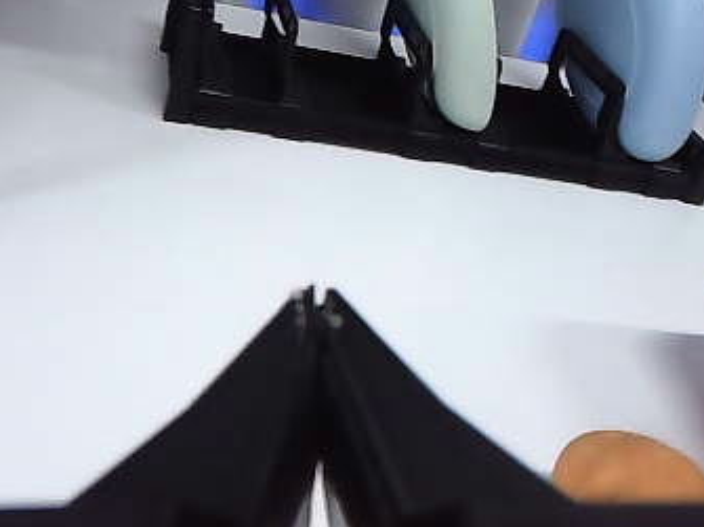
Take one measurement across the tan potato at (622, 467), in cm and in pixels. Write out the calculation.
Physical size ≈ 5.2 cm
Edges: (555, 467), (698, 467)
Size in the image = 698 − 555 = 143 px
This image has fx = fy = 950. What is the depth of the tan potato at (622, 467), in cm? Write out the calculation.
Depth = focal length × physical size / size in the image = 950 × 5.2 / 143 = 34.5 cm
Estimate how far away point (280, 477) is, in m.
0.094
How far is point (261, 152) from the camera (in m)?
0.608
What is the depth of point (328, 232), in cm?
54.8
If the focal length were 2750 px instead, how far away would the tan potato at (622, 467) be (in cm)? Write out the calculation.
Depth = focal length × physical size / size in the image = 2750 × 5.2 / 143 = 100.0 cm
